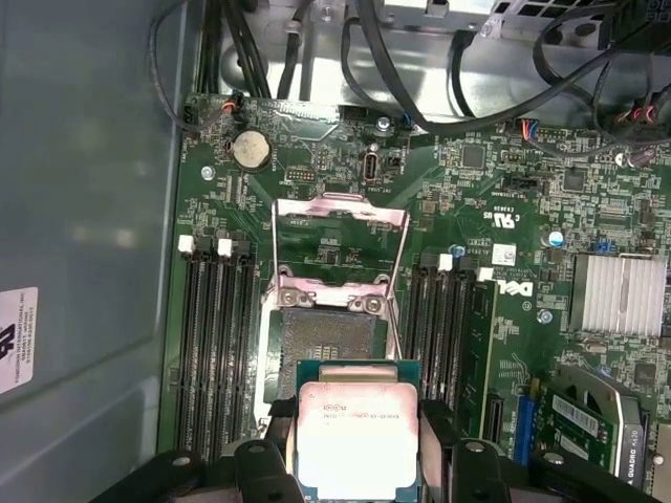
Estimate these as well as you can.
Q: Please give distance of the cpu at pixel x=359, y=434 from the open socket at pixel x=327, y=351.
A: Measured in 3D, the distance from the cpu at pixel x=359, y=434 to the open socket at pixel x=327, y=351 is 8.8 cm.
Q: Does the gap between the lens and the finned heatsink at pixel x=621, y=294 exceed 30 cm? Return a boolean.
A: false
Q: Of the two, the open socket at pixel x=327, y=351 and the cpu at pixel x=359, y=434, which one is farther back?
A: Comparing how far the open socket at pixel x=327, y=351 and the cpu at pixel x=359, y=434 are from the camera, the farther is the open socket.
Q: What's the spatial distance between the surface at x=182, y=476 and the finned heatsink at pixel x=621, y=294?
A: From the surface at x=182, y=476 to the finned heatsink at pixel x=621, y=294 it is 23.6 cm.
